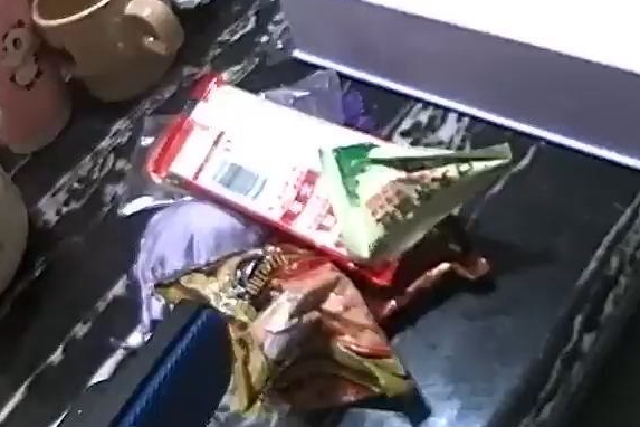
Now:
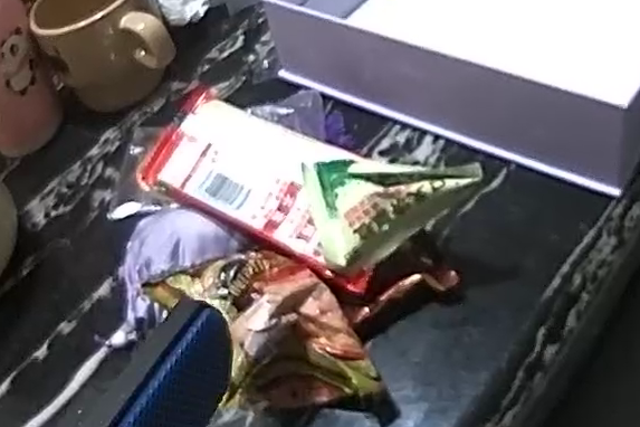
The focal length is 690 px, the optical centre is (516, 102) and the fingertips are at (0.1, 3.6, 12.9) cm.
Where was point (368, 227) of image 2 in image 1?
[392, 215]
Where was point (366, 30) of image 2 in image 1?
[383, 5]
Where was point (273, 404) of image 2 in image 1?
[297, 405]
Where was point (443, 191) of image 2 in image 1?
[470, 175]
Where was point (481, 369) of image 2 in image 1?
[516, 361]
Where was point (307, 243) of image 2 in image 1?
[328, 234]
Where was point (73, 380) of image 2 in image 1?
[90, 383]
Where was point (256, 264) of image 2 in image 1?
[274, 259]
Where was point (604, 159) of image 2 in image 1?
[639, 133]
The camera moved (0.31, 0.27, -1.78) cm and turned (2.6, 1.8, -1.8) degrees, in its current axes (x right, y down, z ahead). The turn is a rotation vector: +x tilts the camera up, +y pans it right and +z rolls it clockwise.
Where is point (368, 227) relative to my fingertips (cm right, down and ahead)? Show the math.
Same point in image 1: (392, 215)
Lens distortion: small
With the camera's turn undone = (392, 215) rotated by (-2.6, -1.8, 1.8) degrees = (364, 244)
Disparity in y = 244 − 227 = 17 px
Pixels from centre = 244 − 102 = 142 px
Depth = (focal length × move down − pixels from centre × move ahead) / disparity = (690 × 0.27 − 142 × (-1.78)) / 17 = (186.3 − (-252.76)) / 17 = 439.06 / 17 = 25.8 cm
Right of the camera ≈ -5.7 cm
Down from the camera ≈ 4.8 cm
Offset = (right, down, depth) − fingertips = (-5.7, 4.8, 25.8) − (0.1, 3.6, 12.9) = (-5.8, 1.2, 12.9) cm
Would closing now pinch that exact spot? no
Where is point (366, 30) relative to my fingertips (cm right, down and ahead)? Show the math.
Same point in image 1: (383, 5)
Lens distortion: small
With the camera's turn undone = (383, 5) rotated by (-2.6, -1.8, 1.8) degrees = (364, 32)
Disparity in x = 364 − 366 = -2 px, too small to triangulate
Depth ≈ 34.4 cm
Right of the camera = (x − centre x) × depth / focal length = (366 − 516) × 34.4 / 690 = -7.5 cm
Down from the camera = (y − centre y) × depth / focal length = (30 − 102) × 34.4 / 690 = -3.6 cm
Offset = (right, down, depth) − fingertips = (-7.5, -3.6, 34.4) − (0.1, 3.6, 12.9) = (-7.6, -7.2, 21.5) cm
Would closing now pinch that exact spot? no
